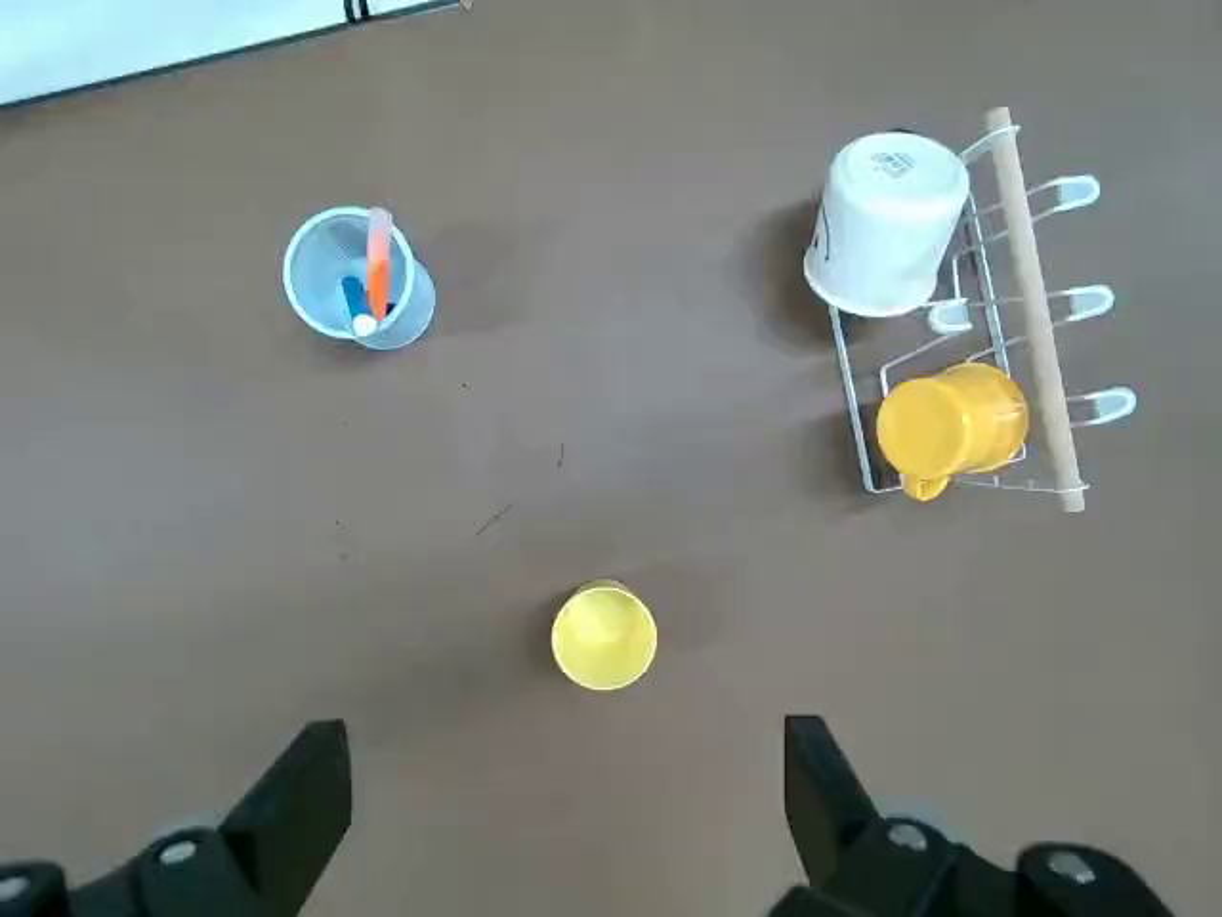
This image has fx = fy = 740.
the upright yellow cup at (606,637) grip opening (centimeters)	8
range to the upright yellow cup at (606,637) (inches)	24
